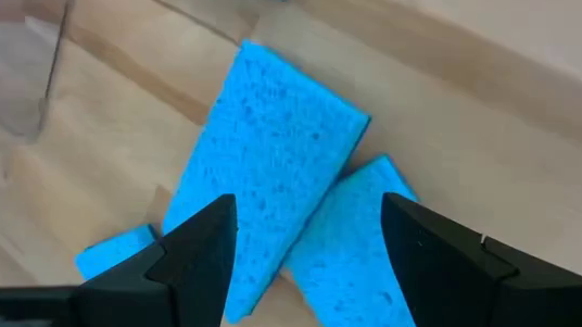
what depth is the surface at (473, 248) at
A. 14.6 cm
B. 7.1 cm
B
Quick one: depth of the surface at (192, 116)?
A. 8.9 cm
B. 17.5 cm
B
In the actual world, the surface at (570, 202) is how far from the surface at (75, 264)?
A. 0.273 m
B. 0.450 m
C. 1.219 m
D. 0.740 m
A
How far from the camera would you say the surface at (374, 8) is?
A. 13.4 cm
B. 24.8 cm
A
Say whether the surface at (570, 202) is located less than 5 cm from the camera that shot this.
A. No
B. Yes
A
